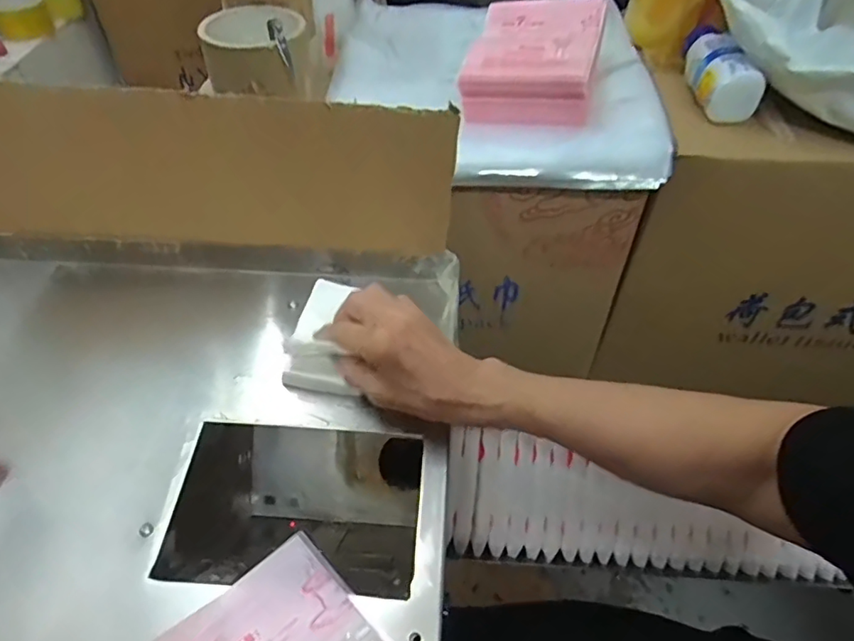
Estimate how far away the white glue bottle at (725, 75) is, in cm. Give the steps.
Endpoints: (688, 36), (751, 115)
Real size ≈ 10.4 cm
Size in pixels = √((751 - 688)² + (115 - 36)²) = 101 px
Focal length ≈ 550 px
Depth = focal length · real size / size in pixels = 550 · 10.4 / 101 = 56.6 cm
